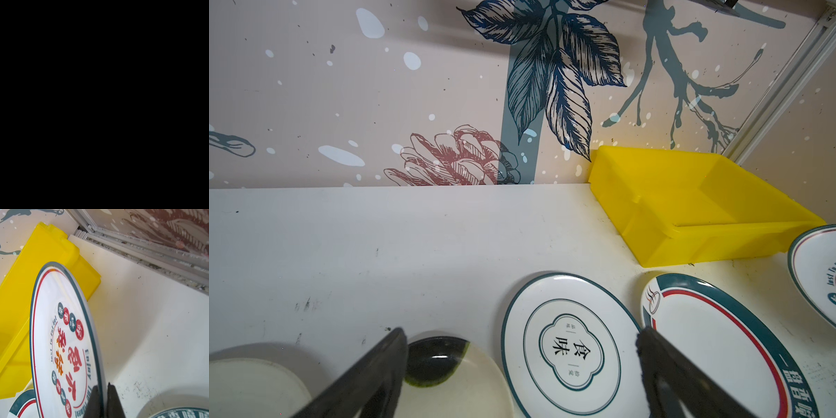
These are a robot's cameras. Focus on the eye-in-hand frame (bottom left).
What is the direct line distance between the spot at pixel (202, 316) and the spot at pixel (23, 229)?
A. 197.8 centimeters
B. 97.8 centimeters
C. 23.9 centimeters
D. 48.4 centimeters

D

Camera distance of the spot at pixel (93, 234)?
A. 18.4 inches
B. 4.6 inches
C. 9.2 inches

A

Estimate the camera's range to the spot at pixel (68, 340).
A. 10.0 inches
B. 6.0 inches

B

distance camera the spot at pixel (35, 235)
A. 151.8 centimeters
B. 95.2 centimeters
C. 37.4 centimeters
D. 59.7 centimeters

C

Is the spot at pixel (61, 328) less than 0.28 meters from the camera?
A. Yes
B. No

A

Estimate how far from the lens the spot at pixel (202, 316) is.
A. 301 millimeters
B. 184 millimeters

B

